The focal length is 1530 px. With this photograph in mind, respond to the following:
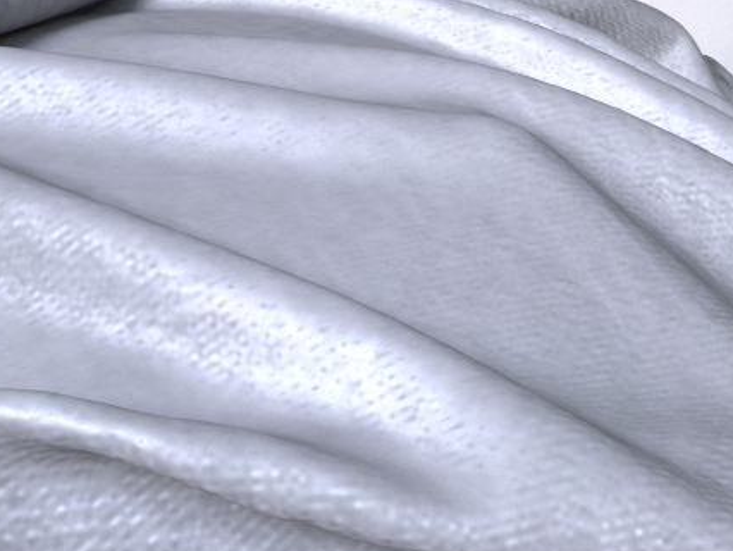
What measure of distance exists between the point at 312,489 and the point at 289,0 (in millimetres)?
442

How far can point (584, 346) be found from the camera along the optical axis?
22.5 inches

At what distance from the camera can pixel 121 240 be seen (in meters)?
0.54

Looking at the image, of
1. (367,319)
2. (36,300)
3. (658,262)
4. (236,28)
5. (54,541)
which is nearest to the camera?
(54,541)

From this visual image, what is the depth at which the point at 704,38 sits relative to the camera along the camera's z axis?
12.0ft

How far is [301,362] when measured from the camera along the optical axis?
513 mm

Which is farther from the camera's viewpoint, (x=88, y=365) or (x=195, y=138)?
(x=195, y=138)

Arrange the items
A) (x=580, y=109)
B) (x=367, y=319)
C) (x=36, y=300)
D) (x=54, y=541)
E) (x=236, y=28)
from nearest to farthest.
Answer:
(x=54, y=541) → (x=367, y=319) → (x=36, y=300) → (x=580, y=109) → (x=236, y=28)

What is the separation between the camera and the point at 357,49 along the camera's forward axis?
707mm

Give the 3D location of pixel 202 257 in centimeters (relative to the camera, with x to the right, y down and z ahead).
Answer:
(-6, -1, 53)

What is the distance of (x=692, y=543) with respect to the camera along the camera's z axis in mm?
479

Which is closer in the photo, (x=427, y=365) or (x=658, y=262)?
(x=427, y=365)

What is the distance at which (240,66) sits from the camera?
71 cm

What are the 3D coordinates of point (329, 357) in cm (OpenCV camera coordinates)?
(-1, 3, 51)

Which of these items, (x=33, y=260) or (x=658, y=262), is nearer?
(x=33, y=260)

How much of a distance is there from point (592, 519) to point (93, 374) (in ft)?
0.57

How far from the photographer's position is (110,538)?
48 centimetres

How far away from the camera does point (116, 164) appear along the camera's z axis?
0.64 metres

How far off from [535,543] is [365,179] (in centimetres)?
20

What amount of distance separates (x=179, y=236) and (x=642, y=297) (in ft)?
0.60

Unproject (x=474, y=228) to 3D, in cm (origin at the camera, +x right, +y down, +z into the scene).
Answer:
(4, -2, 60)

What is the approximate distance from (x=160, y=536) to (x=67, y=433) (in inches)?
1.9

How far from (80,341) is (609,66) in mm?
381
